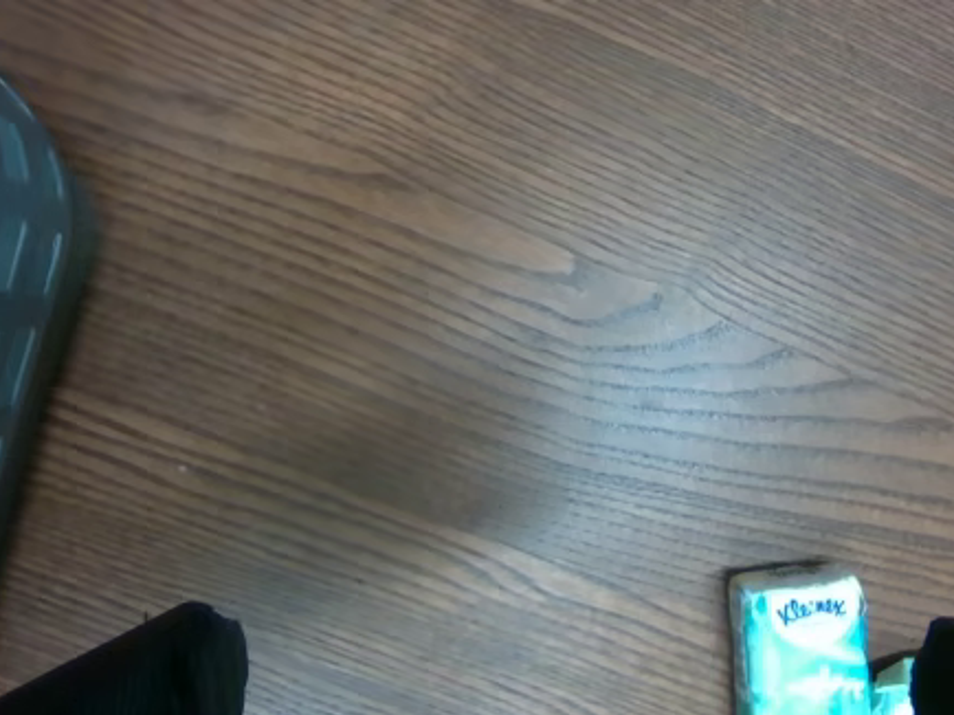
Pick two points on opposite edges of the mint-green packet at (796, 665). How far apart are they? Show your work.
Actual size: about 5.2 cm
Opposite edges: (736, 669), (867, 661)
Size in pixels = sqrt((867 - 736)^2 + (669 - 661)^2) = 131 px
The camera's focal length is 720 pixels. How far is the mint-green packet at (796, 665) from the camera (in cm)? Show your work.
Depth = focal length * actual size / size in pixels = 720 * 5.2 / 131 = 28.6 cm
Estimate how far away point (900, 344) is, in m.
0.315
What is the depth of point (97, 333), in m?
0.269
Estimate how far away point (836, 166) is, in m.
0.306
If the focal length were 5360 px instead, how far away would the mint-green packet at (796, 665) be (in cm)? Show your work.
Depth = focal length * actual size / size in pixels = 5360 * 5.2 / 131 = 212.8 cm
